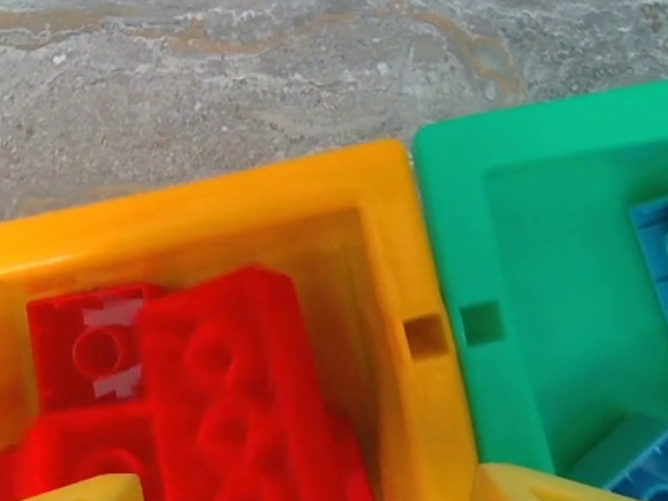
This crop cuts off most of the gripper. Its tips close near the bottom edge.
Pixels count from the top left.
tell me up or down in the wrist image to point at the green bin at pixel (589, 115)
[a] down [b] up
[b]
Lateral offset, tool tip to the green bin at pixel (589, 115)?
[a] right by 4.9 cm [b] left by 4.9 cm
[a]
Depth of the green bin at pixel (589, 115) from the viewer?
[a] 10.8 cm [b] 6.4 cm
[a]
